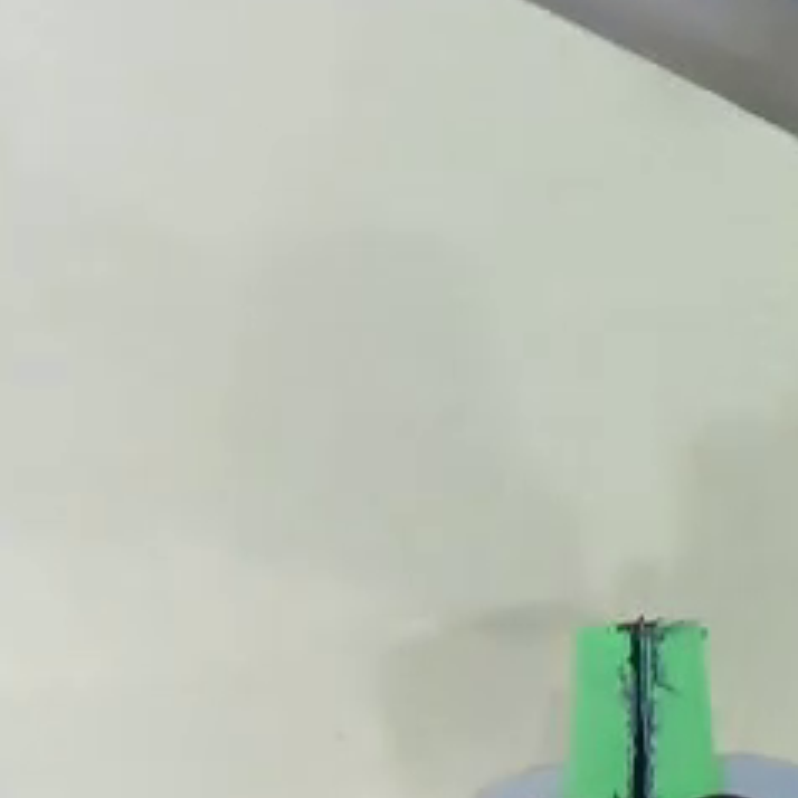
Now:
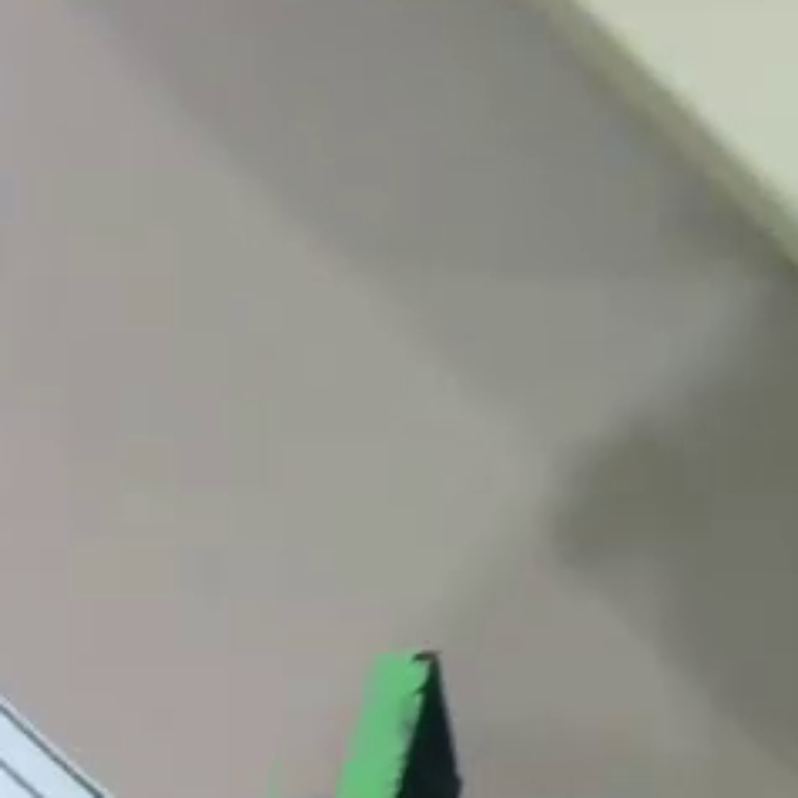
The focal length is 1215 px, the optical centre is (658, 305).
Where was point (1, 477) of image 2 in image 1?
out of view
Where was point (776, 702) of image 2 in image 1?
out of view
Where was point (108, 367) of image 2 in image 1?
out of view
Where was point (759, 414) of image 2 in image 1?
out of view
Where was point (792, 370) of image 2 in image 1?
out of view
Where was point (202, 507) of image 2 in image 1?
out of view
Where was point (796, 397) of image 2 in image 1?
out of view
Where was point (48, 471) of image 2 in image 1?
out of view
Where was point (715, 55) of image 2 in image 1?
out of view
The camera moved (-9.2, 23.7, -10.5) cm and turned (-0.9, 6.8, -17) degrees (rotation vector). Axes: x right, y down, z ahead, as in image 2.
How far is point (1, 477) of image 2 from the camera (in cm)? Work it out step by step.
Same point in image 1: out of view, so can't triangulate
Depth by eye ~ 41.2 cm
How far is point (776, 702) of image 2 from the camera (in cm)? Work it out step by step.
Same point in image 1: out of view, so can't triangulate
Depth by eye ~ 43.6 cm
